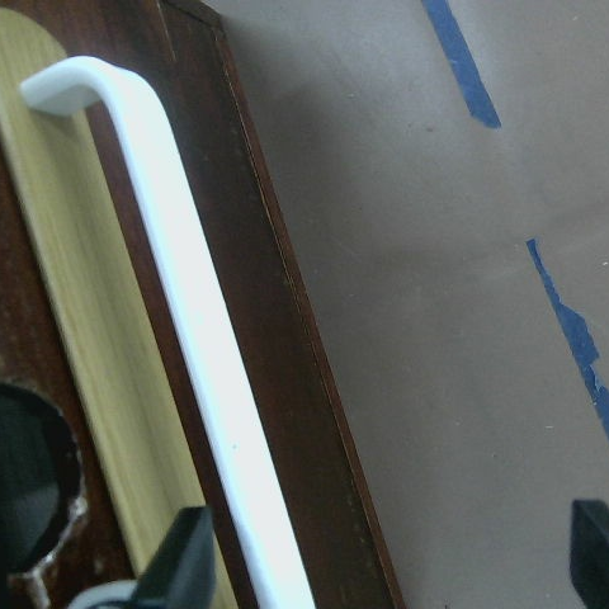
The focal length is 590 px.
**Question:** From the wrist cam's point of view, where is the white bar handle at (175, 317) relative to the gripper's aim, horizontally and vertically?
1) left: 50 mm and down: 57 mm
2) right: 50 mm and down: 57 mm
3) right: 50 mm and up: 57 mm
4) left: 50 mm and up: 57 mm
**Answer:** 4

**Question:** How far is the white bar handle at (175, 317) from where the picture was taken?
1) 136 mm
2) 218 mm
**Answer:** 1

